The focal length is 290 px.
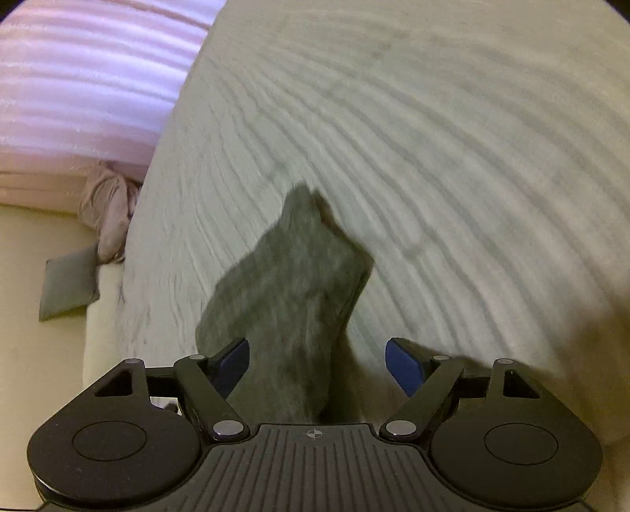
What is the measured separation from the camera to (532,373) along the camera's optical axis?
0.287 ft

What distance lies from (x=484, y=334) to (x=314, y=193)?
154mm

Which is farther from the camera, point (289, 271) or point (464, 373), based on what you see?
point (289, 271)

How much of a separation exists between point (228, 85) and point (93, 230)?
6.055 feet

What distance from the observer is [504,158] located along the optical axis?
10.5 cm

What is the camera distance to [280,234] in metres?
0.224

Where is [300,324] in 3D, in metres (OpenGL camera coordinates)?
(-0.007, -0.032, -0.177)

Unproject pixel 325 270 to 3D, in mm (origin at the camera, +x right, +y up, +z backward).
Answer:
(9, 1, -179)

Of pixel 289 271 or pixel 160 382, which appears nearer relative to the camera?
pixel 160 382

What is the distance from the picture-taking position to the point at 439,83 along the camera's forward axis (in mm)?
134

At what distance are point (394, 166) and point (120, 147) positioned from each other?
185.6 centimetres

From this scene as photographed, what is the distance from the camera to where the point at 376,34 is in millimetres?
176

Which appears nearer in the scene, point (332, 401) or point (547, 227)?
point (547, 227)

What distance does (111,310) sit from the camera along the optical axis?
1194 millimetres

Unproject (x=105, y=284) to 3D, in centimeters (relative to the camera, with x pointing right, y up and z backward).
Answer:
(-108.9, -6.4, -127.7)

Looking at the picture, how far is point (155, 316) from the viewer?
0.623 meters

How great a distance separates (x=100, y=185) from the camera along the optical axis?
4.687ft

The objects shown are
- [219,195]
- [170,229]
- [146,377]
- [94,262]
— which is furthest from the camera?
[94,262]

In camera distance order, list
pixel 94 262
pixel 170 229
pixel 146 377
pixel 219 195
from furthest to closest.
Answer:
1. pixel 94 262
2. pixel 170 229
3. pixel 219 195
4. pixel 146 377

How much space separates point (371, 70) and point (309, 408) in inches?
9.38

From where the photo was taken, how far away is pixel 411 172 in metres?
0.149

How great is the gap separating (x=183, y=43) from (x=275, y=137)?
1.489m

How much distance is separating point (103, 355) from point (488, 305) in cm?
142.4
